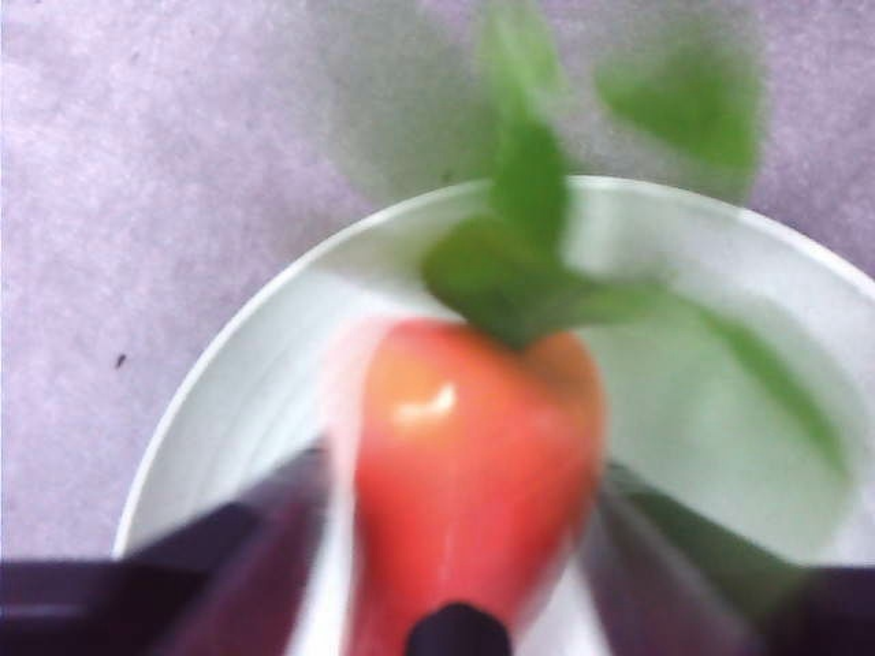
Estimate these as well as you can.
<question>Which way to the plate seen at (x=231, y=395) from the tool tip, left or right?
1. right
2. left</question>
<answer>2</answer>
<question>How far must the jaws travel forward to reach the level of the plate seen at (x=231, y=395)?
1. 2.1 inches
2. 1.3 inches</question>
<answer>1</answer>
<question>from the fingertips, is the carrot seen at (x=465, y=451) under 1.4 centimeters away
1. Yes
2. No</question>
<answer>2</answer>
